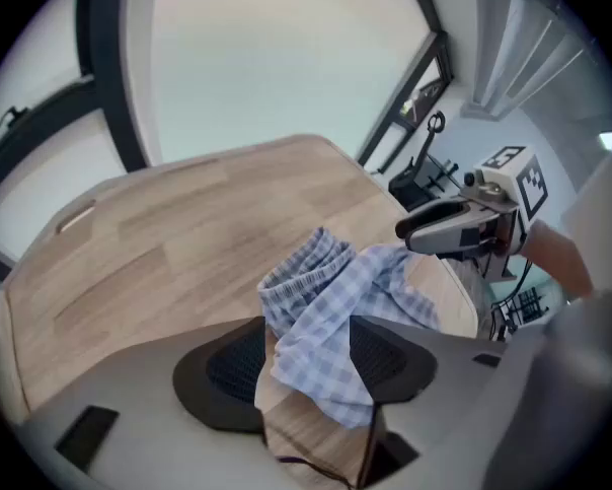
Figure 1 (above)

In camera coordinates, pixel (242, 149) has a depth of 11.8 inches.
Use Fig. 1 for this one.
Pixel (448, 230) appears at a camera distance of 4.7 inches.
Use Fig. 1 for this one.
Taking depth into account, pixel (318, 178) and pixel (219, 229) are 9.3 inches apart.
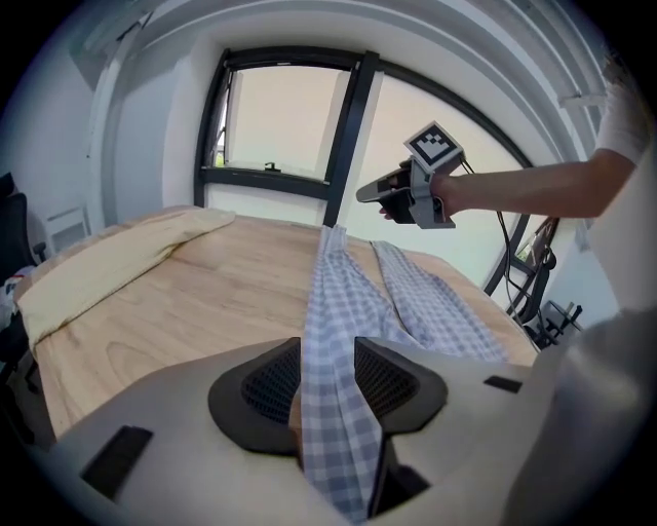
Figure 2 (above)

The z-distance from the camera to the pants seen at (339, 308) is 8.3 inches.
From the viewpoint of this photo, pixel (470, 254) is 42.6 inches away.
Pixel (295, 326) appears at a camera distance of 7.3 inches.
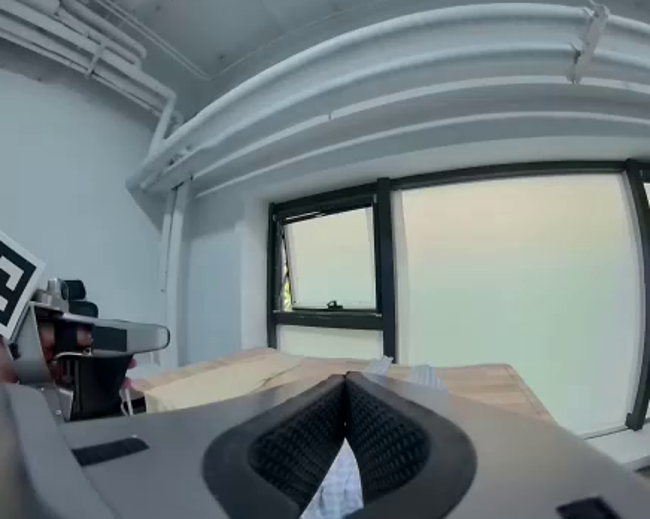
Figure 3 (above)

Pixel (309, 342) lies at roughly 63.5 inches from the camera.
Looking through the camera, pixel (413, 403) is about 2.8 inches away.
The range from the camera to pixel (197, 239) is 73.5 inches.
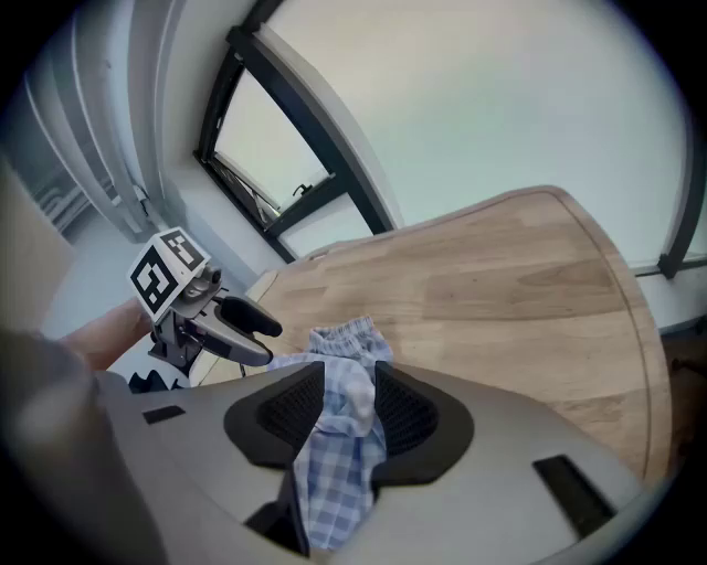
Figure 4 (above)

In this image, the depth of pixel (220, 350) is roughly 6.2 inches.
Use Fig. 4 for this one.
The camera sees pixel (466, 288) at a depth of 7.5 inches.
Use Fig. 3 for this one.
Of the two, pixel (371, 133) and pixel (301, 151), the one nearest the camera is pixel (371, 133).
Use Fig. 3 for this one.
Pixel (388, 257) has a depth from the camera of 52.1 inches.
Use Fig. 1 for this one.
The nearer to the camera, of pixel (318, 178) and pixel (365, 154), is pixel (318, 178).
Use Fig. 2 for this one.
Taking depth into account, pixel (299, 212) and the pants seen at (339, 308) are 33.4 inches apart.
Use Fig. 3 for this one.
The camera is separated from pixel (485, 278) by 44.9 inches.
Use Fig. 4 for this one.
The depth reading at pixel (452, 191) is 22.9 inches.
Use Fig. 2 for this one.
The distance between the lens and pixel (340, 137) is 27.0 inches.
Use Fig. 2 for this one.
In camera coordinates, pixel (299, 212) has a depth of 36.9 inches.
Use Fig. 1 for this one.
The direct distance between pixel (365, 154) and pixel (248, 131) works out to 47.3 inches.
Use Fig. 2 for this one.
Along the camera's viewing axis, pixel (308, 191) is 33.3 inches out.
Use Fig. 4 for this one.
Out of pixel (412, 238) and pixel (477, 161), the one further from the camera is pixel (477, 161).
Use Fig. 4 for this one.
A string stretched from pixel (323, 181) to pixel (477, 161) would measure 26.1 inches.
